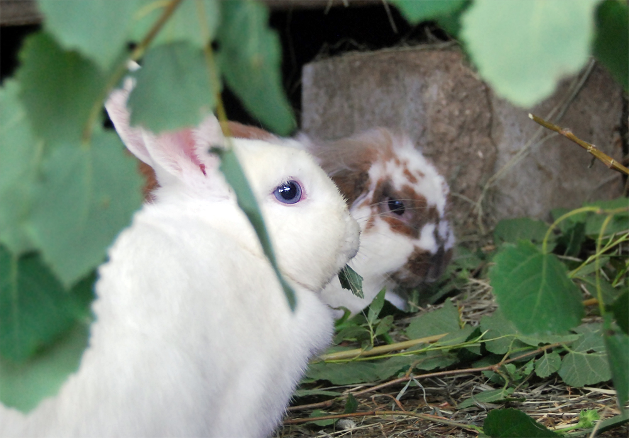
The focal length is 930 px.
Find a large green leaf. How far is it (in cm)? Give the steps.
Location: (83, 203)
Edges: (56, 275), (112, 132)
Size in the image = sqrt((112 - 56)^2 + (275 - 132)^2) = 154 px
Actual size: about 6.1 cm
Distance = focal length * actual size / size in the image = 930 * 6.1 / 154 = 36.8 cm
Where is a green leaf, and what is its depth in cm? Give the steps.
Location: (251, 212)
Edges: (221, 147), (294, 310)
Size in the image = sqrt((294 - 221)^2 + (310 - 147)^2) = 179 px
Actual size: about 7.4 cm
Distance = focal length * actual size / size in the image = 930 * 7.4 / 179 = 38.4 cm
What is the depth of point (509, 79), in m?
0.37
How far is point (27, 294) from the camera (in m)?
0.39
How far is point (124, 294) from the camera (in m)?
0.55
